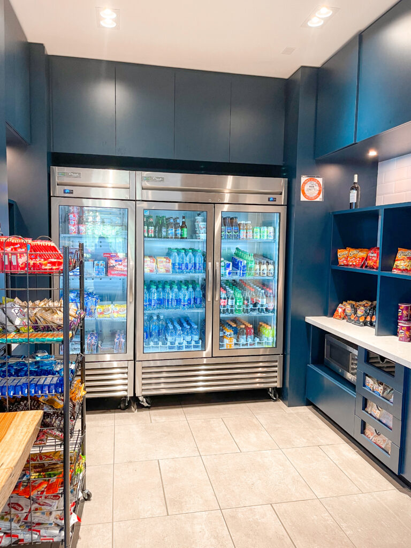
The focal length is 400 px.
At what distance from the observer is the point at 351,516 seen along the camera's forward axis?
2.14 meters

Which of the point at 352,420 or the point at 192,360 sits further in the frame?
the point at 192,360

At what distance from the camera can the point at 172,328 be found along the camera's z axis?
364 cm

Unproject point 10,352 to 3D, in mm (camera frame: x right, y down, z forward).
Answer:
(-969, 392, 1979)

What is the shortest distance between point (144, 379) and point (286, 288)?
150 centimetres

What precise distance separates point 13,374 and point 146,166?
2494mm

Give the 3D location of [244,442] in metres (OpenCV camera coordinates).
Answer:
(0.28, 1.23, 2.92)

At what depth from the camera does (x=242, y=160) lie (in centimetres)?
362

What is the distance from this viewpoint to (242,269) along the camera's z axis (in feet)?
12.0

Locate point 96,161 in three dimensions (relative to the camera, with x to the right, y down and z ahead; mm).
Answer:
(-996, -1020, 3623)

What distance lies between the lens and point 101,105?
331 centimetres

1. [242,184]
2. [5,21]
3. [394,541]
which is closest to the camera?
[394,541]

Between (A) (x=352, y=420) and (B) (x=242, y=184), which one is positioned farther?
(B) (x=242, y=184)

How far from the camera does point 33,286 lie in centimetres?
313

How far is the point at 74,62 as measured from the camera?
323cm

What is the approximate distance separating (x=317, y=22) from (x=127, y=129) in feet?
5.40

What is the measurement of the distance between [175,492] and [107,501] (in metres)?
0.39

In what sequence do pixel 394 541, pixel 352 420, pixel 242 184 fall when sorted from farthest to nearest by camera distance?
pixel 242 184
pixel 352 420
pixel 394 541

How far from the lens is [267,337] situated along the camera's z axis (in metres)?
3.75

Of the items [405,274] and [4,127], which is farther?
[405,274]

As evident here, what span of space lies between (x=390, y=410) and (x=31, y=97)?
3.40m

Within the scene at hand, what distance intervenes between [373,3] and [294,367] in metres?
2.74

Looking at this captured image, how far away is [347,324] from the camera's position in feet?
10.9
